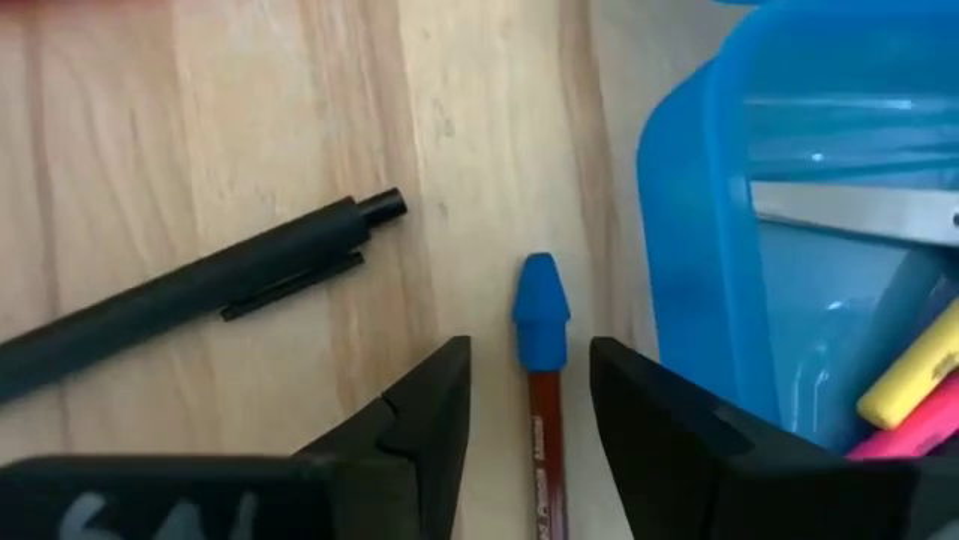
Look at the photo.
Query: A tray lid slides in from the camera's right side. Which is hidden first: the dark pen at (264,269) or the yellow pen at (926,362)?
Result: the yellow pen
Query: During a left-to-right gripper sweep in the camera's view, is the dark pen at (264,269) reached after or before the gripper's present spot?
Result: before
